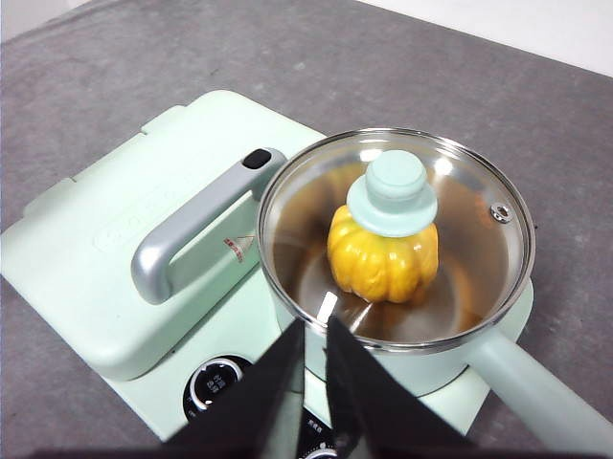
Compare the depth of the steamer at pixel x=402, y=368 and the pumpkin at pixel x=383, y=258. Which is farther? Use a full sentence.
Answer:
Looking at the steamer at pixel x=402, y=368 and the pumpkin at pixel x=383, y=258, the one further back is the pumpkin.
Can you tell how far the spot at x=530, y=423 is from the camera? Use a full sentence.
Answer:
Along the camera's viewing axis, the spot at x=530, y=423 is 0.216 metres out.
How far from the camera would you say the spot at x=316, y=325 is? Use a full sentence.
Answer:
Looking through the camera, the spot at x=316, y=325 is about 0.223 metres away.
The spot at x=525, y=100 or the spot at x=332, y=218, farther from camera? Use a full sentence.
Answer:
Out of the spot at x=525, y=100 and the spot at x=332, y=218, the one further from the camera is the spot at x=525, y=100.
is the spot at x=133, y=58 behind the spot at x=97, y=279 depth-wise
Answer:
yes
The spot at x=371, y=103 — depth? Use a full sentence.
Answer:
In this image, the depth of the spot at x=371, y=103 is roughly 0.558 metres.
